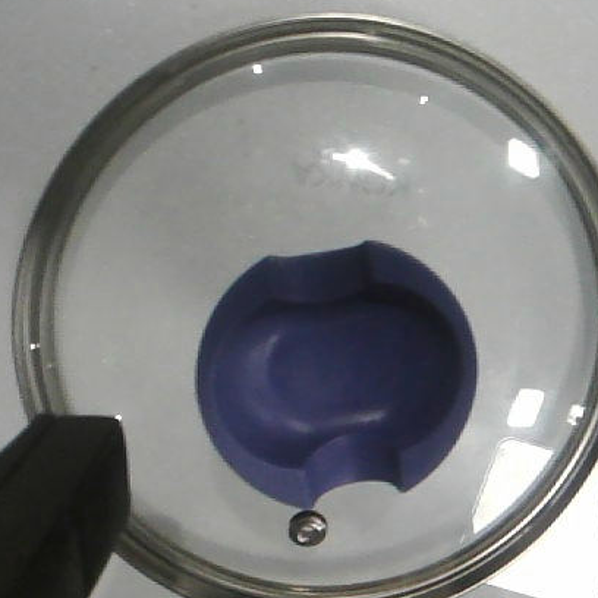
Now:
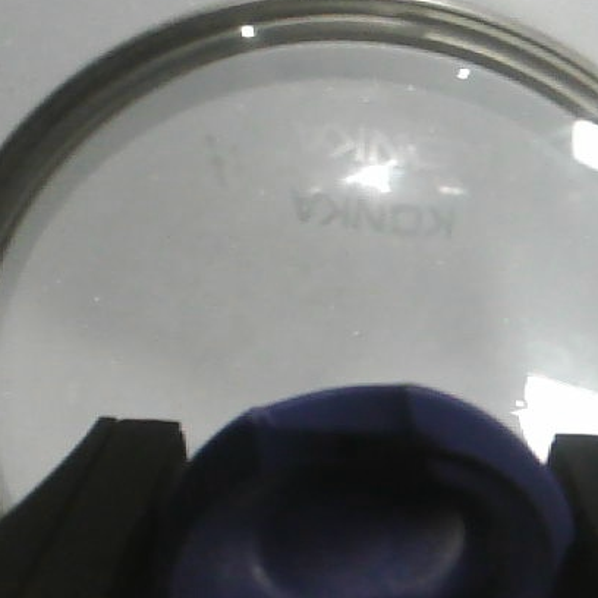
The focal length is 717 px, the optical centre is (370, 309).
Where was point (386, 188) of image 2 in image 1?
[361, 161]
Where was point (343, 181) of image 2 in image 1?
[331, 155]
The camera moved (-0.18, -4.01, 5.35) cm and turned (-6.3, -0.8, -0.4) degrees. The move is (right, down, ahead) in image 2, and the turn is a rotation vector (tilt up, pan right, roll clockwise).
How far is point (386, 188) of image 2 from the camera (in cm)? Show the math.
In image 1: (361, 161)
Lens distortion: small
Corrected for the turn = (361, 161) rotated by (6.3, 0.8, 0.4) degrees = (372, 77)
Shift in y = 77 - 188 = -111 px
Pixels from centre = 77 - 309 = -232 px
Depth = (focal length × move down - pixels from centre × move ahead) / shift = (717 × (-4.01) - (-232) × 5.35) / (-111) = (-2875.17 - (-1241.2)) / (-111) = -1633.97 / (-111) = 14.7 cm
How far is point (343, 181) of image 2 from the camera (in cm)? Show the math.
In image 1: (331, 155)
Lens distortion: small
Corrected for the turn = (331, 155) rotated by (6.3, 0.8, 0.4) degrees = (341, 70)
Shift in y = 70 - 181 = -111 px
Pixels from centre = 70 - 309 = -239 px
Depth = (focal length × move down - pixels from centre × move ahead) / shift = (717 × (-4.01) - (-239) × 5.35) / (-111) = (-2875.17 - (-1278.65)) / (-111) = -1596.52 / (-111) = 14.4 cm
